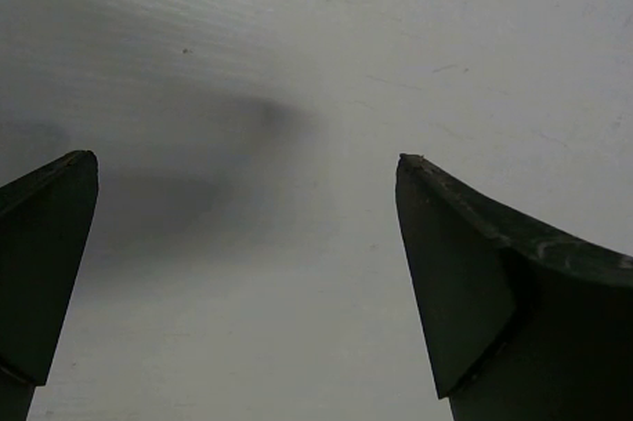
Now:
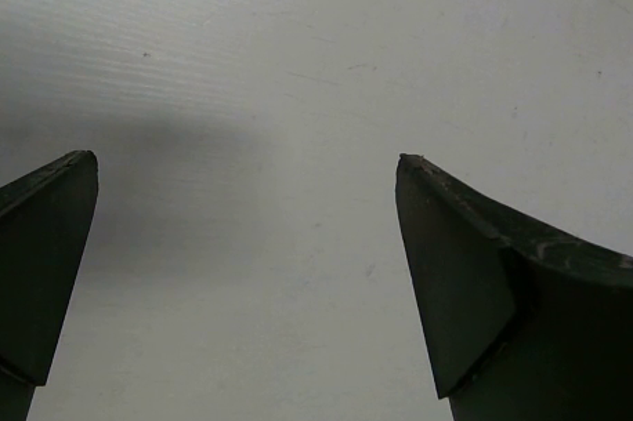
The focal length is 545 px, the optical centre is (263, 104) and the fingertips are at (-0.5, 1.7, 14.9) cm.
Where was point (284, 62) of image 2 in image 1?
[358, 62]
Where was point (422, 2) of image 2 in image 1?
out of view
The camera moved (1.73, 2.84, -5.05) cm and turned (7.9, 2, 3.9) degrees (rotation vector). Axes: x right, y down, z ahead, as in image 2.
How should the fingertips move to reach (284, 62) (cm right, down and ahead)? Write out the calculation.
In image 1: (358, 62)
Lens distortion: small
With the camera's turn undone = (358, 62) rotated by (-7.9, -2, -3.9) degrees = (338, 132)
Parallax in y = 132 − 62 = 70 px
Pixels from centre = 132 − 104 = 28 px
Depth = (focal length × move down − pixels from centre × move ahead) ÷ parallax = (545 × 2.84 − 28 × (-5.05)) ÷ 70 = (1547.8 − (-141.4)) ÷ 70 = 1689.2 ÷ 70 = 24.1 cm
Right of the camera = (x − centre x) × depth ÷ focal length = (284 − 263) × 24.1 ÷ 545 = 0.9 cm
Down from the camera = (y − centre y) × depth ÷ focal length = (62 − 104) × 24.1 ÷ 545 = -1.9 cm
From the fingertips = (right, down, depth) − fingertips = (0.9, -1.9, 24.1) − (-0.5, 1.7, 14.9) = (1.4, -3.6, 9.2) cm
Between the fingers? no
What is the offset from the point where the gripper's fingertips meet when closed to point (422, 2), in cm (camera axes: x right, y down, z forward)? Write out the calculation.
In image 1: out of view, so can't triangulate
Estimated depth ≈ 26.4 cm
Right of the camera = (x − centre x) × depth ÷ focal length = (422 − 263) × 26.4 ÷ 545 = 7.7 cm
Down from the camera = (y − centre y) × depth ÷ focal length = (2 − 104) × 26.4 ÷ 545 = -4.9 cm
From the fingertips = (right, down, depth) − fingertips = (7.7, -4.9, 26.4) − (-0.5, 1.7, 14.9) = (8.2, -6.6, 11.5) cm
Between the fingers? no
